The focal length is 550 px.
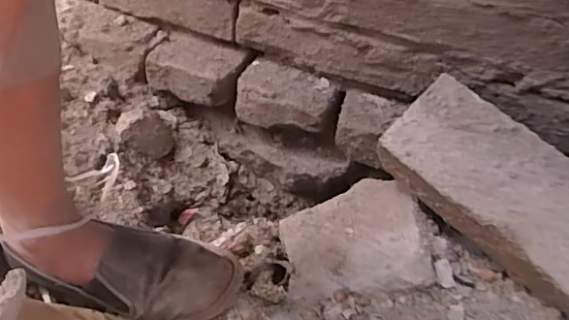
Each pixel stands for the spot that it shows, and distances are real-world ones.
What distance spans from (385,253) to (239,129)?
268 mm

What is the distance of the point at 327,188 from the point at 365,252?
174mm

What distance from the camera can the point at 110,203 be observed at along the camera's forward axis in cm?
62.6

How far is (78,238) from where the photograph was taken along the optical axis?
517 mm

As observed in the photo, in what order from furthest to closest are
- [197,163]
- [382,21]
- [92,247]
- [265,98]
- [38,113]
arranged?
[197,163] > [265,98] > [382,21] > [92,247] > [38,113]

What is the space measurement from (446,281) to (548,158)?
151mm

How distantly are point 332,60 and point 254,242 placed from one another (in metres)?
0.239

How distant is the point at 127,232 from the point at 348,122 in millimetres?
272

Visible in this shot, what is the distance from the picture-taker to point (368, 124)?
0.628 metres

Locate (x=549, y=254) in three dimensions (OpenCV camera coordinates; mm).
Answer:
(235, 85, 515)

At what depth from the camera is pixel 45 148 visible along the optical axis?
0.466m

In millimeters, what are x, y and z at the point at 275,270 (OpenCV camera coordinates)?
(-11, 128, 642)

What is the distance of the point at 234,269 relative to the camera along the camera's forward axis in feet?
1.817

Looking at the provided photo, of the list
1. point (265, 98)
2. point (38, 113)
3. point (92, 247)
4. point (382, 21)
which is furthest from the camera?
point (265, 98)

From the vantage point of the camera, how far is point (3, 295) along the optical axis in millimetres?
468

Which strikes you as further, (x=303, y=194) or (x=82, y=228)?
(x=303, y=194)

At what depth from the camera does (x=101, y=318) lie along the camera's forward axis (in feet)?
1.764

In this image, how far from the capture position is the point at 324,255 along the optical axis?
57.2 centimetres

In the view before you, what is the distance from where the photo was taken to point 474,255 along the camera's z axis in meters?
0.575

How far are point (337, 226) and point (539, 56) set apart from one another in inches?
10.18

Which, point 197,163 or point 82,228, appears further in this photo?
point 197,163

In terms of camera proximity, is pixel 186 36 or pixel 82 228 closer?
pixel 82 228

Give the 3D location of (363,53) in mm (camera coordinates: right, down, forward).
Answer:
(87, -119, 625)
